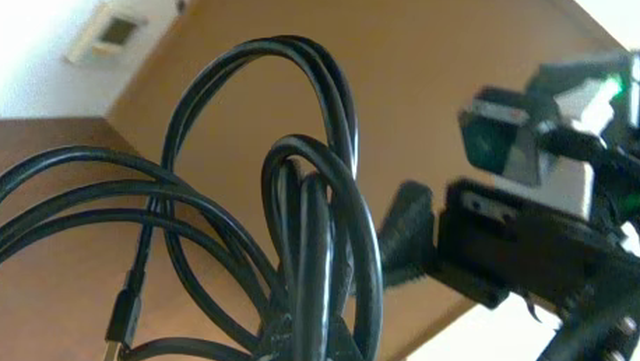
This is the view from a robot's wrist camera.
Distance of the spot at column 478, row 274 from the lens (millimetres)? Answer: 273 millimetres.
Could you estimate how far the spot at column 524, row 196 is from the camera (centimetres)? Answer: 25 centimetres.
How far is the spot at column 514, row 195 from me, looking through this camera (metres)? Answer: 0.25 metres.
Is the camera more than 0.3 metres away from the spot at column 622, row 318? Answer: No.
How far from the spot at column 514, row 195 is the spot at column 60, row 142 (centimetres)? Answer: 82 centimetres.
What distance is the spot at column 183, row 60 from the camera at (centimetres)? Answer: 97 centimetres.
